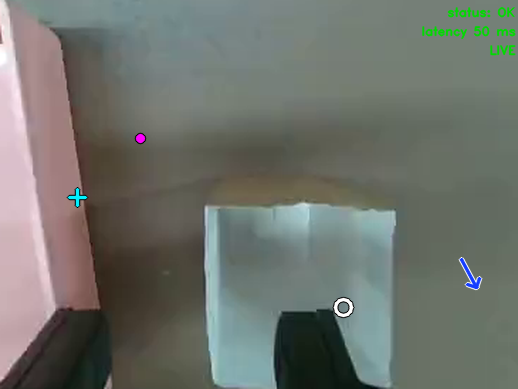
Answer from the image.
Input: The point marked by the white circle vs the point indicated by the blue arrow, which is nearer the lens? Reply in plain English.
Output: The point marked by the white circle is closer.
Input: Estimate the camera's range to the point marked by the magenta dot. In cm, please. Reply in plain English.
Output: Roughly 30.4cm.
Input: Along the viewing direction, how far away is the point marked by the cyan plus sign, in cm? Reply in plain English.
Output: 28.9cm from the camera.
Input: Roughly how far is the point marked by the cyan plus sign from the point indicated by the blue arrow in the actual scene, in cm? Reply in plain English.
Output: Estimated: 23.9cm.
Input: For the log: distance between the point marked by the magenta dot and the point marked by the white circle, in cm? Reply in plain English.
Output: Approximately 15.4cm.
